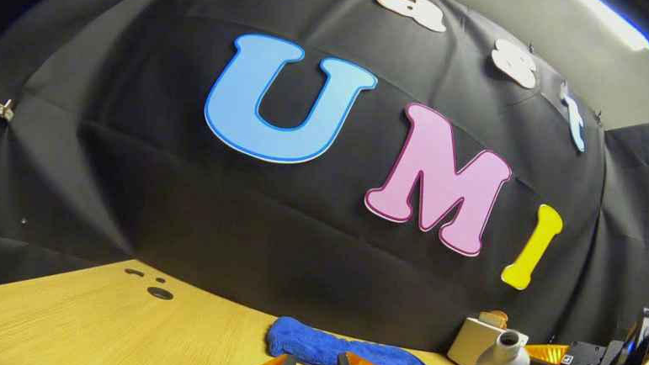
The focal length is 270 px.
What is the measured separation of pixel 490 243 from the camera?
25.04 inches

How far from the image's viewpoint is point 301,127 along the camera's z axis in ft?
1.92

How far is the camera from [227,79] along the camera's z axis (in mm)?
559

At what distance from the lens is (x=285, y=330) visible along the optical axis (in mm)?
441

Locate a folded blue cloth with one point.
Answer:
(348, 351)

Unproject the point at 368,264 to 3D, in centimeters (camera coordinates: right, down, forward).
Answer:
(10.1, 20.9, 58.9)

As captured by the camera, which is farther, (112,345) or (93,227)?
(93,227)

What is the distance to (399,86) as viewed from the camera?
654 millimetres

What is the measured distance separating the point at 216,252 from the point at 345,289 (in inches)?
12.34

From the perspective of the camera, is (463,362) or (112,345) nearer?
(112,345)

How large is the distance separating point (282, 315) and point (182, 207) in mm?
374

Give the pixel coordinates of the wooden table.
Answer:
(99, 345)

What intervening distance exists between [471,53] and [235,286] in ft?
3.56

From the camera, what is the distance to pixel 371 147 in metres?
0.61

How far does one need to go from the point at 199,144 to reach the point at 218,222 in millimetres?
204

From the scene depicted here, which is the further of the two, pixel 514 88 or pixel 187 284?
pixel 514 88

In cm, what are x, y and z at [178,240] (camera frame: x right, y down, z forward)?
(-34.0, 14.0, 55.5)

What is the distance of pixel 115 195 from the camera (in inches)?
20.93

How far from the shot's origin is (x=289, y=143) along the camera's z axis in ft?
1.90

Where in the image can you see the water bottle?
[502, 363]
